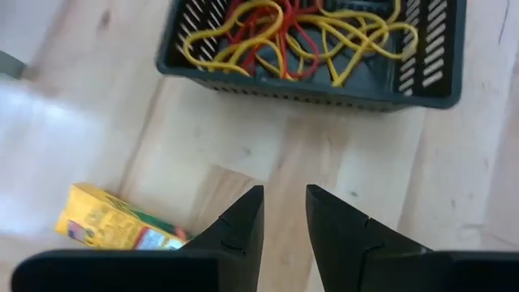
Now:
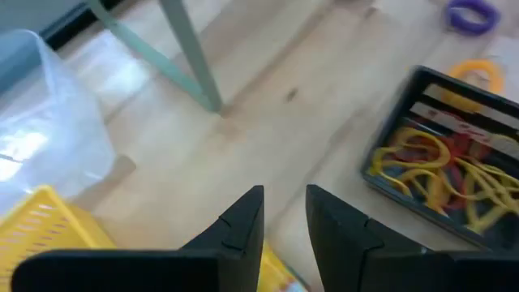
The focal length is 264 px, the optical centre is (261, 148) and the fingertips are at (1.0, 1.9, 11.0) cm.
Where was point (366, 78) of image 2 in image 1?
out of view
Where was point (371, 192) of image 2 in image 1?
[221, 93]
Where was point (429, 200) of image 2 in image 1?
[281, 74]
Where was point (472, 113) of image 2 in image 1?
out of view
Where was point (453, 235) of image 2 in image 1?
[331, 106]
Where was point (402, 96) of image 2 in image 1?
out of view
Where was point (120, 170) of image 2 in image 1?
out of view
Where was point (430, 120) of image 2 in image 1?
out of view
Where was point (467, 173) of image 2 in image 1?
[321, 29]
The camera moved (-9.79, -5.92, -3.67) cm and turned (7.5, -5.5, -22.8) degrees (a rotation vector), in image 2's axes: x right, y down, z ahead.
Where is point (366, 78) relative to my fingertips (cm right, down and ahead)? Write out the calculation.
Same point in image 1: out of view, so can't triangulate
Depth ≈ 28.1 cm
Right of the camera = (x - centre x) · depth / focal length = (366 - 261) · 28.1 / 264 = 11.2 cm
Down from the camera = (y - centre y) · depth / focal length = (78 - 148) · 28.1 / 264 = -7.5 cm
Offset = (right, down, depth) - fingertips = (11.2, -7.5, 28.1) - (1.0, 1.9, 11.0) = (10.2, -9.4, 17.1) cm
Would the fingertips close on that exact spot? no
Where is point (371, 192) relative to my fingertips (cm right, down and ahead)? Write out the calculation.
Same point in image 1: (221, 93)
Lens distortion: small
With the camera's turn undone = (221, 93) rotated by (-7.5, 5.5, 22.8) degrees = (264, 122)
Parallax in x = 264 - 371 = -107 px
Pixels from centre = 264 - 261 = 3 px
Depth = (focal length · move right - pixels from centre · move ahead) / parallax = (264 · (-9.79) - 3 · (-3.67)) / (-107) = (-2584.56 - (-11.01)) / (-107) = -2573.55 / (-107) = 24.1 cm
Right of the camera = (x - centre x) · depth / focal length = (371 - 261) · 24.1 / 264 = 10.0 cm
Down from the camera = (y - centre y) · depth / focal length = (192 - 148) · 24.1 / 264 = 4.0 cm
Offset = (right, down, depth) - fingertips = (10.0, 4.0, 24.1) - (1.0, 1.9, 11.0) = (9.0, 2.1, 13.1) cm
Would the fingertips close on that exact spot? no
